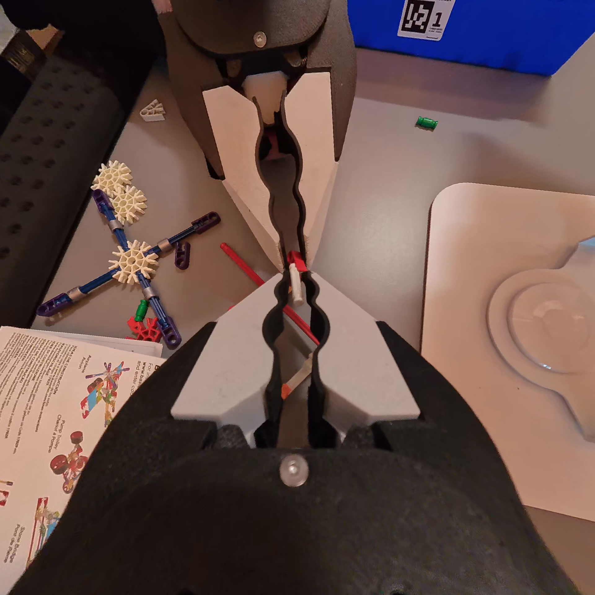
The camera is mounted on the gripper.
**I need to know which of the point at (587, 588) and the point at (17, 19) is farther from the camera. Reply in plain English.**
In terms of distance to the camera, between the point at (587, 588) and the point at (17, 19) the larger belongs to the point at (17, 19).

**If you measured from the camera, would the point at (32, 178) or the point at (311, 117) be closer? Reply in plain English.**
Between the point at (32, 178) and the point at (311, 117), the one more in the foreground is the point at (311, 117).

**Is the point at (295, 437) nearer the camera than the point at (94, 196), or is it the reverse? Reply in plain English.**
Weighing the point at (295, 437) against the point at (94, 196) for camera distance, the nearer is the point at (295, 437).

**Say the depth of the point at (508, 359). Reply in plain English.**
From the look of it, the point at (508, 359) is 17cm from the camera.

